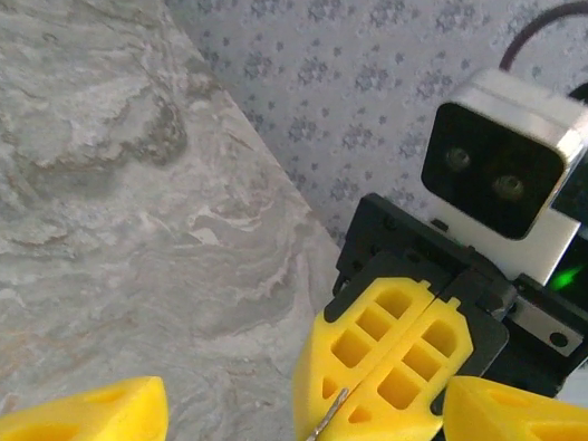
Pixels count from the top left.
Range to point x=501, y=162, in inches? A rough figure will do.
5 in

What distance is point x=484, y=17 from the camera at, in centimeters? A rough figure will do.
55 cm

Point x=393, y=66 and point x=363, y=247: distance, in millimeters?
485 mm

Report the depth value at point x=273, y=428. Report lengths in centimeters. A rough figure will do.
39 cm

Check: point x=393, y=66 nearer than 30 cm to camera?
nope

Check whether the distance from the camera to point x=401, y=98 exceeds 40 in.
nope

